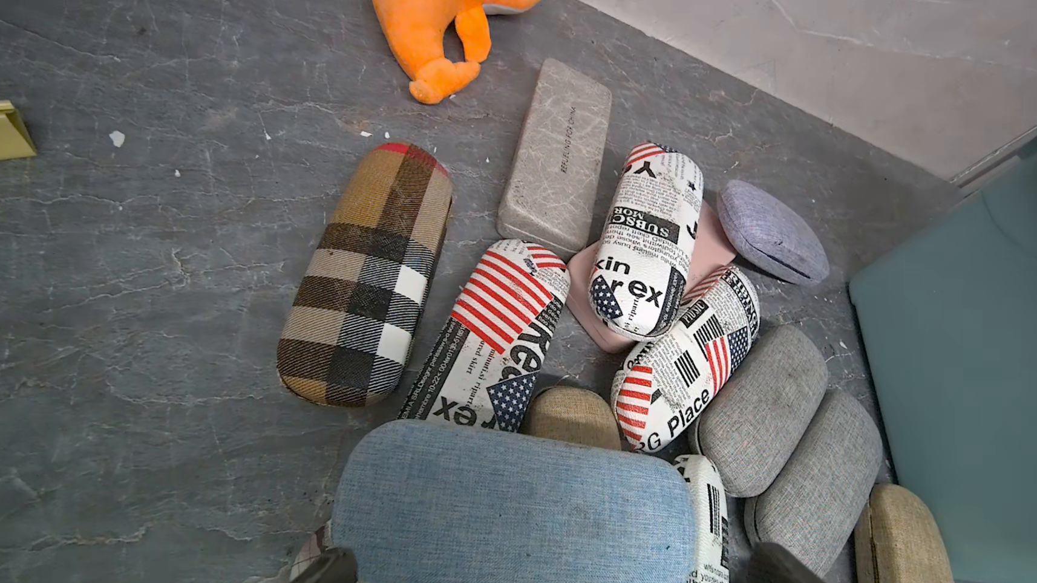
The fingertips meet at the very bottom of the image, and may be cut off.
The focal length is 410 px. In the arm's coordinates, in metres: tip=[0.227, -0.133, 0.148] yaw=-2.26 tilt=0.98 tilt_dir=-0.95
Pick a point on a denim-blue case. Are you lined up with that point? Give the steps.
Denim-blue case: at (516, 509)
Spot straight below the gripper: (488, 571)
Error right in the image ≈ 0.009 m
Error up in the image ≈ 0.020 m
Image right, in the arm's axes = (cos(yaw), sin(yaw)) = (cos(-2.26), sin(-2.26)) = (-0.636, -0.772)
Image up, in the arm's axes = (-sin(yaw), cos(yaw)) = (0.772, -0.636)
Move = error right * image right + error up * image up = 0.009 * (-0.636, -0.772) + 0.020 * (0.772, -0.636) = (0.010, -0.020) m
Target = tip + move = (0.227, -0.133) + (0.010, -0.020) = (0.237, -0.153) m
Distance to move = sqrt(0.010^2 + (-0.020)^2) = 0.022 m
Lined up (within 0.02 m)? 0.022 >= 0.02, so no
